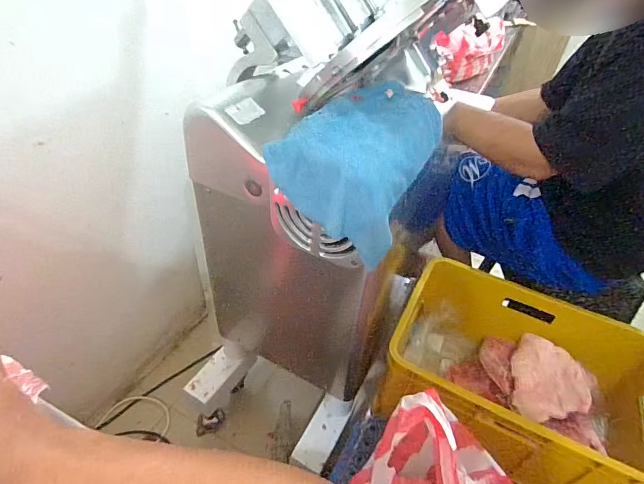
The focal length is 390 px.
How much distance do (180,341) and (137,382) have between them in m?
0.18

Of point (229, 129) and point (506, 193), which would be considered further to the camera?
point (506, 193)

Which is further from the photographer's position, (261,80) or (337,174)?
(261,80)

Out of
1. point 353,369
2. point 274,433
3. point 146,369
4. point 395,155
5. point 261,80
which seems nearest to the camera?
point 395,155

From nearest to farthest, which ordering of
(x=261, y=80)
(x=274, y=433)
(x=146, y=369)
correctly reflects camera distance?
(x=261, y=80), (x=274, y=433), (x=146, y=369)

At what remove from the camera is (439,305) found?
1.06 metres

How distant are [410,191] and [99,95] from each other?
2.740 feet

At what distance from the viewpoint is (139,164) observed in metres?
0.95

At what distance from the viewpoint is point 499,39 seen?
1.23 meters

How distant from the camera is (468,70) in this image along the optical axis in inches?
46.94

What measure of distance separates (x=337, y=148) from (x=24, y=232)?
0.67 metres

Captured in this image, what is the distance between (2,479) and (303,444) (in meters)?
0.78

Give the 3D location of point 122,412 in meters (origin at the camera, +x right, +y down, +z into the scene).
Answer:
(-0.586, 0.502, 1.156)

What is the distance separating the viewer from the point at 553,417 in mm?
836

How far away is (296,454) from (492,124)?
84.9cm

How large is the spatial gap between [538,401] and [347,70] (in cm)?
80.6

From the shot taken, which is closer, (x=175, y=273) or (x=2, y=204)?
(x=2, y=204)

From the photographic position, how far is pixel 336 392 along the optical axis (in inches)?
39.50

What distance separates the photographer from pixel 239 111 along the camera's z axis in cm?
66.2

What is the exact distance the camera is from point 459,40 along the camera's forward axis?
105.4 cm

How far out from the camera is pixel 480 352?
1026 millimetres

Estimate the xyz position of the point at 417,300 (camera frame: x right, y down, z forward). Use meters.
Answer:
(0.224, 0.138, 0.920)

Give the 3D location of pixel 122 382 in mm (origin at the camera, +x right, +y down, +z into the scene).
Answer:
(-586, 412, 1152)
